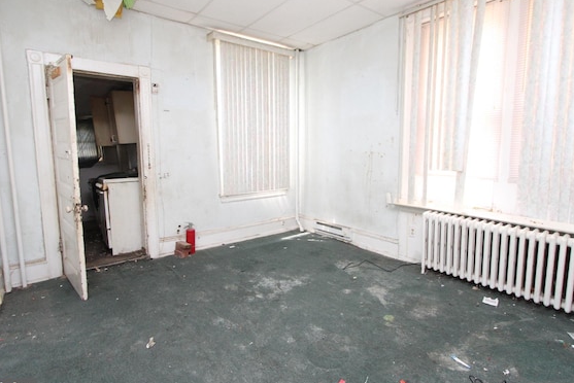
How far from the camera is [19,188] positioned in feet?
9.86

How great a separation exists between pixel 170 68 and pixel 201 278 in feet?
8.19

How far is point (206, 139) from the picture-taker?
4067mm

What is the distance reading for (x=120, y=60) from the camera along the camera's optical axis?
338 centimetres

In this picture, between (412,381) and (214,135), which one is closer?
(412,381)

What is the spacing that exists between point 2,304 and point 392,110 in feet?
13.8

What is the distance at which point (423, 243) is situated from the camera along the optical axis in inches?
127

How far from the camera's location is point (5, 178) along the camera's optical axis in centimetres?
292

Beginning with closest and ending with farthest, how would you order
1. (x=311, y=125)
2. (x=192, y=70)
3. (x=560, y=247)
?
1. (x=560, y=247)
2. (x=192, y=70)
3. (x=311, y=125)

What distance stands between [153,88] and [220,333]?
2817mm

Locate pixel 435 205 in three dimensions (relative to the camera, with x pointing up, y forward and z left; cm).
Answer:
(-15, 325, -159)

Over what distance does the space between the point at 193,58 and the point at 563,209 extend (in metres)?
4.12

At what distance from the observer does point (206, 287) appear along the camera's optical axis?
3059mm

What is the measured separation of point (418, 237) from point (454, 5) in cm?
239

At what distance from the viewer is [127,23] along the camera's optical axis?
3371 millimetres

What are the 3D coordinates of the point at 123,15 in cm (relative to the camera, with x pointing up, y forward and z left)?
(192, 334, 178)

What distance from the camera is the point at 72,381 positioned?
1866mm

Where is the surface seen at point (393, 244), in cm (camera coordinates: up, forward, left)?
(-64, 372, -129)

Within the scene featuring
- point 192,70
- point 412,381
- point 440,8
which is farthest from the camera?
point 192,70

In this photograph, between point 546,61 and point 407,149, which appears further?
point 407,149

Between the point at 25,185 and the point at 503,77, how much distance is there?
462 centimetres

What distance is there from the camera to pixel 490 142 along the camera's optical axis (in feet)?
9.48

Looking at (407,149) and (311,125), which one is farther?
(311,125)
